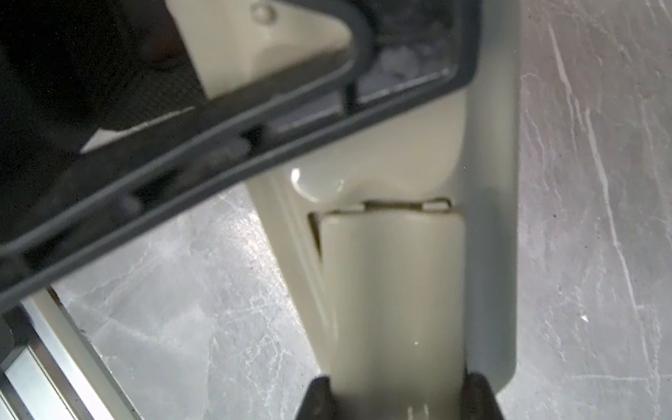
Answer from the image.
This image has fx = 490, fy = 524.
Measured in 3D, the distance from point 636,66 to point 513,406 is 15.4 centimetres.
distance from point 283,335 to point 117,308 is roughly 9.6 centimetres
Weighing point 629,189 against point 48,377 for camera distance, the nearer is point 629,189.
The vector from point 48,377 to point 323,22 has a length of 31.8 centimetres.
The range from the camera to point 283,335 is 26.3 centimetres.
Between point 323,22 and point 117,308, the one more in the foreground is point 323,22.
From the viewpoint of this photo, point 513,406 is 22.6 centimetres away.
